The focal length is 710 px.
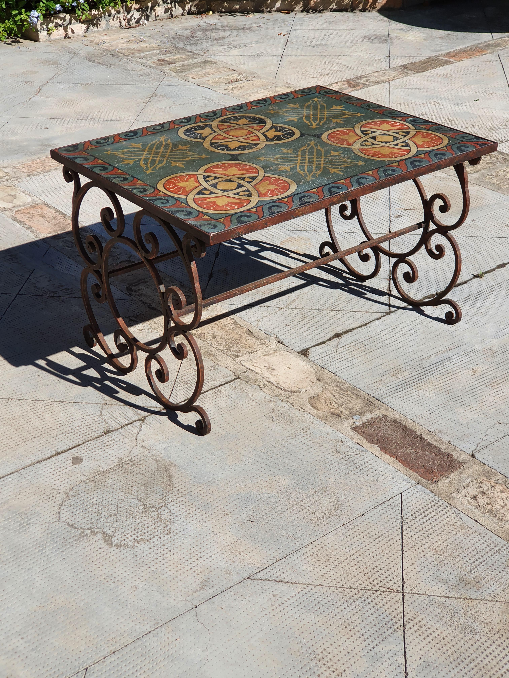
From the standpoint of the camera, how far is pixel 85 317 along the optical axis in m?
4.16

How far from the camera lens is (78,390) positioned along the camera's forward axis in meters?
3.62

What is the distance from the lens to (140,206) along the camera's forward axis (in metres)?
2.95

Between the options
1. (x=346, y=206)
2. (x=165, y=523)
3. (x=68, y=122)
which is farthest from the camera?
(x=68, y=122)

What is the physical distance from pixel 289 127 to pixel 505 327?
166 centimetres

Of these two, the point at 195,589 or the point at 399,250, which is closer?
the point at 195,589

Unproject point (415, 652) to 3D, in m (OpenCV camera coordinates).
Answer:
(0.54, 1.06, 2.39)

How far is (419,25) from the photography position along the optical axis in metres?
10.0

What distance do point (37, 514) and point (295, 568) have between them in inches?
42.5

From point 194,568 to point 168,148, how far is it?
6.74 feet

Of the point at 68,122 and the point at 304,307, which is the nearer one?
the point at 304,307

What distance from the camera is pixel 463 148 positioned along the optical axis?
3.49 metres

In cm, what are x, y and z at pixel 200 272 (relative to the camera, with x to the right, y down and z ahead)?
(-36, -44, 464)

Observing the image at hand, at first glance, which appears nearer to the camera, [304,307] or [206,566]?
[206,566]

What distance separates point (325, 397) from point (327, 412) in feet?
0.41

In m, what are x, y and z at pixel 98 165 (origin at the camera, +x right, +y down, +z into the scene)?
(-0.74, -0.82, 3.34)

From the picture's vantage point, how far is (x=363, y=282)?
455cm

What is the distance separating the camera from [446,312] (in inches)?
163

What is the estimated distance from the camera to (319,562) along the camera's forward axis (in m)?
2.70

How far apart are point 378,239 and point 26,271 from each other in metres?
2.26

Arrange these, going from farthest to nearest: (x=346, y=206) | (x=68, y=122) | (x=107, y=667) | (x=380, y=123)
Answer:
(x=68, y=122) > (x=346, y=206) > (x=380, y=123) > (x=107, y=667)

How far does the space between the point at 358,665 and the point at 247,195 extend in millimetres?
1885

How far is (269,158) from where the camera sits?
345 cm
